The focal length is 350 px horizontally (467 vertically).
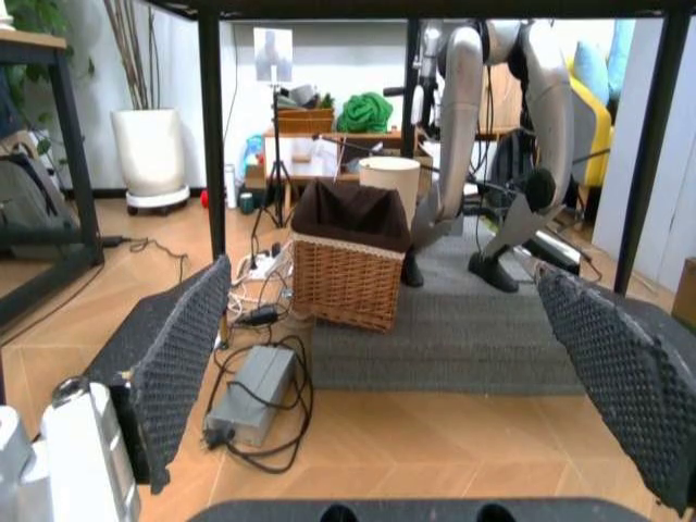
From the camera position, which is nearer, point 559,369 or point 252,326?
point 559,369

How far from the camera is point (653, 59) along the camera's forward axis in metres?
1.531

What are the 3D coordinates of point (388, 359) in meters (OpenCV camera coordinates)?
(0.114, 0.199, 0.952)

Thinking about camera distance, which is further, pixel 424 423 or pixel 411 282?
pixel 411 282

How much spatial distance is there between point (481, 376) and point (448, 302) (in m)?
0.219

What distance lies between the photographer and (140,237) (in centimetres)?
195.6

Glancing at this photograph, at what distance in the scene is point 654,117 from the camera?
36.81 inches

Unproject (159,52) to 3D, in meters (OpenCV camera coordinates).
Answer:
(-1.281, -1.067, 2.387)

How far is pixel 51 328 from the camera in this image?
1209mm

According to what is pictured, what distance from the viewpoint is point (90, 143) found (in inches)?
97.78

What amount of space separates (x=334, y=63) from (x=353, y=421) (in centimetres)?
201.3

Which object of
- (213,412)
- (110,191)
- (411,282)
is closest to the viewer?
(213,412)

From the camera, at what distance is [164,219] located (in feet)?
7.273

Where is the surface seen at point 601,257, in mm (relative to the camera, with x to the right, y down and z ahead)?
(1280, -14, 1752)

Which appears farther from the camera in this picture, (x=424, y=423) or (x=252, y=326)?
(x=252, y=326)

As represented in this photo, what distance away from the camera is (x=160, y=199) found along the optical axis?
2.188m

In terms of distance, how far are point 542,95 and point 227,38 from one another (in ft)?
6.829

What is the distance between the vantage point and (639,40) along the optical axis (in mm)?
1583

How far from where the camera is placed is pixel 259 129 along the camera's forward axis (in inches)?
99.09

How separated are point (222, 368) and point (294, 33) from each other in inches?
74.87

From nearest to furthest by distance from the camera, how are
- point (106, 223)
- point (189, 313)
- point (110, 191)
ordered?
point (189, 313) < point (106, 223) < point (110, 191)

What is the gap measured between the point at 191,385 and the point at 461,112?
3.166ft

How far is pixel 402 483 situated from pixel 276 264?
99.6 cm
